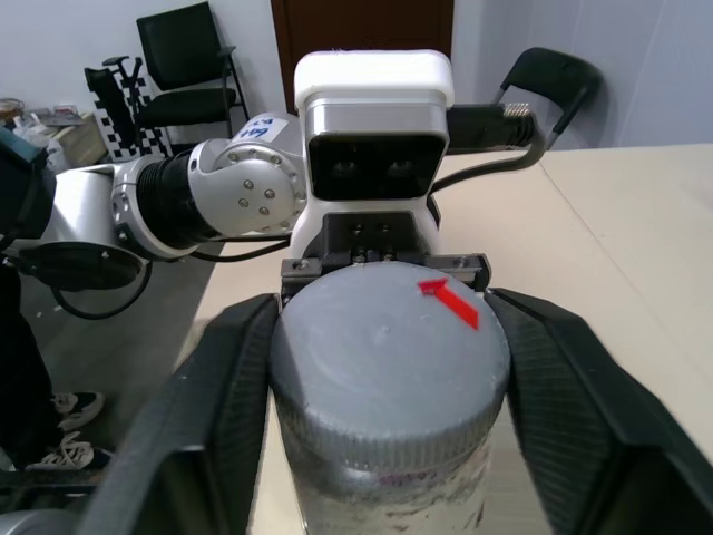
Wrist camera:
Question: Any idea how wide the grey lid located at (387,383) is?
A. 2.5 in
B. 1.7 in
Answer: B

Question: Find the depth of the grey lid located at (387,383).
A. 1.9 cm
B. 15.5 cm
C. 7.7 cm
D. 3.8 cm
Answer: C

